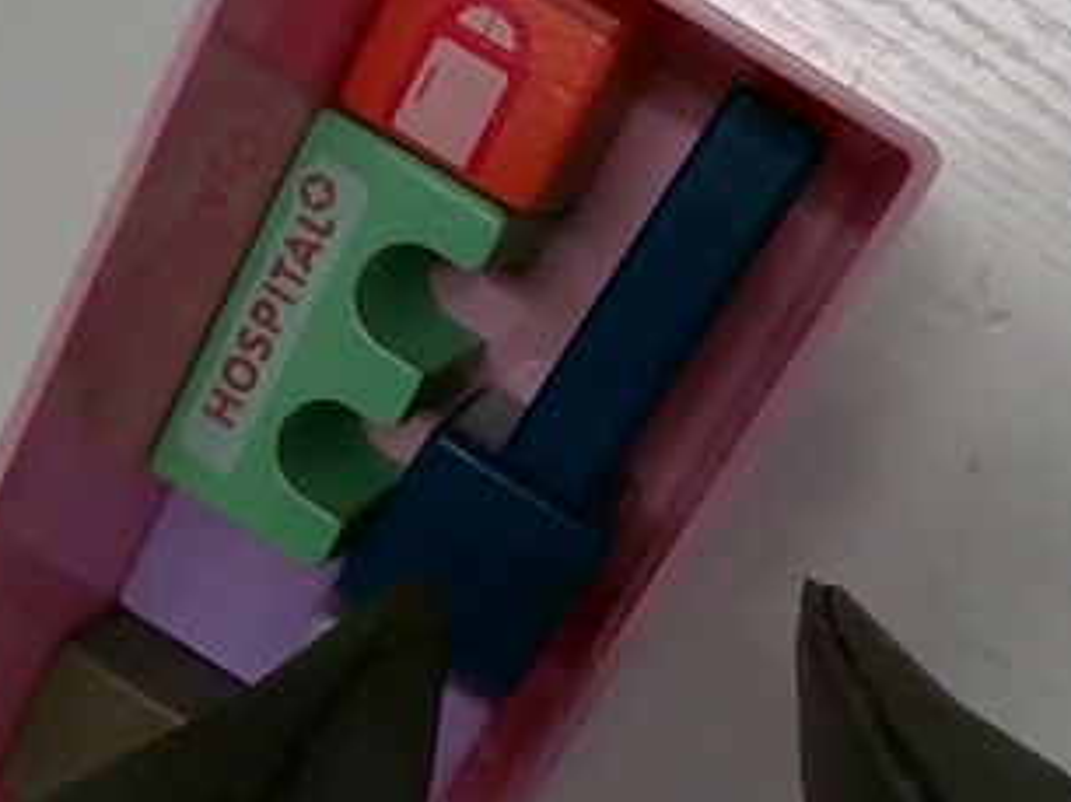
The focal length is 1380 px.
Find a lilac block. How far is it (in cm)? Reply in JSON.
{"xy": [243, 604], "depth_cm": 21.3}
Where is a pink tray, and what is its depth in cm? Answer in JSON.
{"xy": [64, 506], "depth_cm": 17.8}
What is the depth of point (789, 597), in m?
0.22
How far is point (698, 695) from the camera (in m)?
0.23
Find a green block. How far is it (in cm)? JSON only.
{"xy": [330, 341], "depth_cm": 18.7}
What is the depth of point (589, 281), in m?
0.21
